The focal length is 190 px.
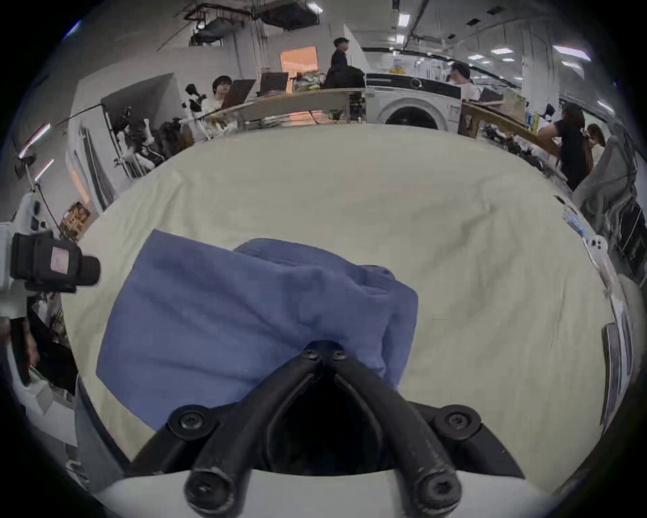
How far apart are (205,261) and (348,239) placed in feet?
0.419

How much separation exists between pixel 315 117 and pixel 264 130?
2.543 ft

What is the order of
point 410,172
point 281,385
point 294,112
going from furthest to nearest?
point 294,112, point 410,172, point 281,385

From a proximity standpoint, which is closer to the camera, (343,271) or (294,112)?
(343,271)

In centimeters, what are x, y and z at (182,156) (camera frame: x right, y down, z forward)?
(-68.6, -49.7, 68.0)

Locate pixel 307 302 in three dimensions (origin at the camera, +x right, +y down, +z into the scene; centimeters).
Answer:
(-1.0, 2.6, 11.3)

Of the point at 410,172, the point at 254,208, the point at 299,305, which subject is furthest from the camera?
the point at 410,172

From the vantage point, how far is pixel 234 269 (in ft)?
0.390

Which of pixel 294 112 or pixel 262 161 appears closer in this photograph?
pixel 262 161

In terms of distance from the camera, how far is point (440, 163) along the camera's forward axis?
0.317 meters

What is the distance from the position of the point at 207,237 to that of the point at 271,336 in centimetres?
16.6

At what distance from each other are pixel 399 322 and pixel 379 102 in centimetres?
123.2

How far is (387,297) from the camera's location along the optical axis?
0.379 ft

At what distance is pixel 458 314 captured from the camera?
0.123 meters

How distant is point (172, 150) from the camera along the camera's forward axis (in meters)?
3.022

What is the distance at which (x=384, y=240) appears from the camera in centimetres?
18.0

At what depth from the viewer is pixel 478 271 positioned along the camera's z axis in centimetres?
14.5

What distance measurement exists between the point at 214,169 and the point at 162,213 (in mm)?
184

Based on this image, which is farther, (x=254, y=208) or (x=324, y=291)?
(x=254, y=208)

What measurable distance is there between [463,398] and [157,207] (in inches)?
22.04

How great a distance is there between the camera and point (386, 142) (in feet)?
1.391

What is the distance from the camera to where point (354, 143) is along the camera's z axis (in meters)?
0.419

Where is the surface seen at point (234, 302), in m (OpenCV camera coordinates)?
(-0.059, 0.029, 0.117)
